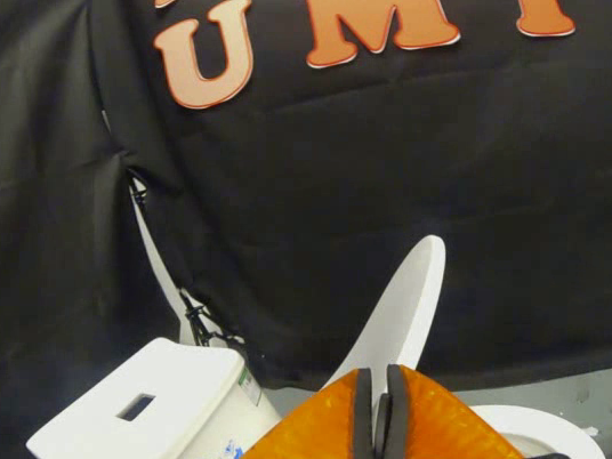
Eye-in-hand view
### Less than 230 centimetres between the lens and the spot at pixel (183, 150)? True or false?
True

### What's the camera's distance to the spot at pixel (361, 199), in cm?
90.6 centimetres

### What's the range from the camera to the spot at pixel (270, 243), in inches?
41.2 inches

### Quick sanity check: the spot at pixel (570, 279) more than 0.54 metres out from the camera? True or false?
True

